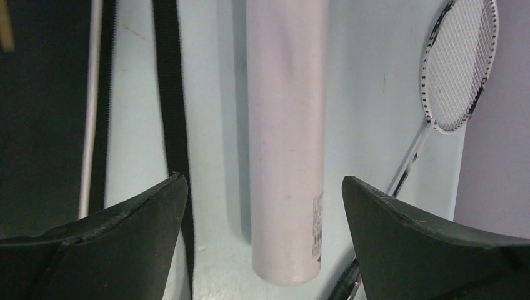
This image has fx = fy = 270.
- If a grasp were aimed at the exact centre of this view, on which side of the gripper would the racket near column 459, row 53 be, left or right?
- right
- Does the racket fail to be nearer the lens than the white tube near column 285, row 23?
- yes
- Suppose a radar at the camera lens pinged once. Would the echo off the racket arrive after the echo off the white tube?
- yes
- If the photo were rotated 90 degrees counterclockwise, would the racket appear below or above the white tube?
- above
